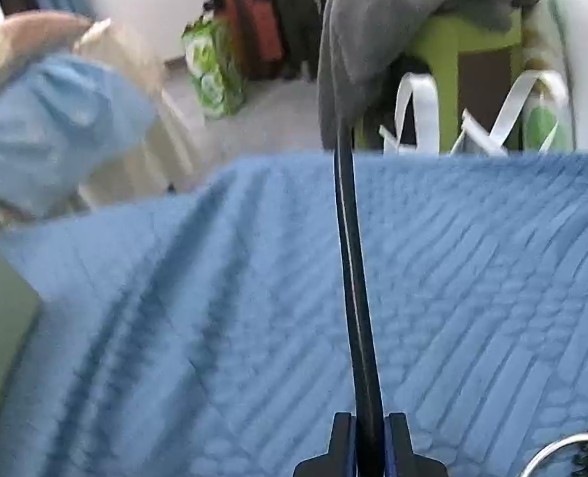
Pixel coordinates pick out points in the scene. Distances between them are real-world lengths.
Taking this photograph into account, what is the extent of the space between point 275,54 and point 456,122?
1143 mm

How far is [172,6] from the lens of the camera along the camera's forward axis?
196.0cm

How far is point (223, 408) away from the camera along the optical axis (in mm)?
174

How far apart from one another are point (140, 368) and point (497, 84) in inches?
27.34

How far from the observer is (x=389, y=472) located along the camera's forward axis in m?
0.08

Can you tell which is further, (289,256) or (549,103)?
(549,103)

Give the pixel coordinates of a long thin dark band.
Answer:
[355,275]

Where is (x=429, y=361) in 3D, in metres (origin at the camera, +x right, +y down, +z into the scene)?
(0.061, 0.055, 0.171)

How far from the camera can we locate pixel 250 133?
1304 mm

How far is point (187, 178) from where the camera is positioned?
3.165 ft

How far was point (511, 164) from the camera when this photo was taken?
26.0 cm

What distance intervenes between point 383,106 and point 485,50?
0.752 feet

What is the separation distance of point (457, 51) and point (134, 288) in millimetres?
536

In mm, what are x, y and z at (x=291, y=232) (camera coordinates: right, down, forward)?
(-1, -4, 250)

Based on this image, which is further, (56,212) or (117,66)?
(117,66)

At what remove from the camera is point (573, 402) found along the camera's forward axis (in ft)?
0.46

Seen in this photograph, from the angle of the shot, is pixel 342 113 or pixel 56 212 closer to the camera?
pixel 56 212

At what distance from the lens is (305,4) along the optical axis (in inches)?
50.15
